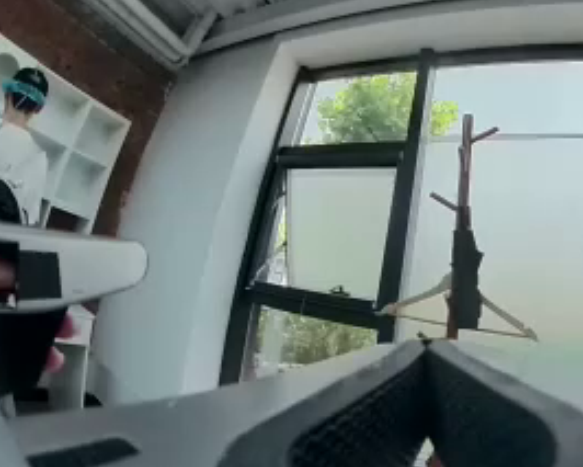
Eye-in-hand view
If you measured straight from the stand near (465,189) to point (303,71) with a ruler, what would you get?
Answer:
1.80 m
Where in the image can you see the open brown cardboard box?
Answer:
can't see any open brown cardboard box
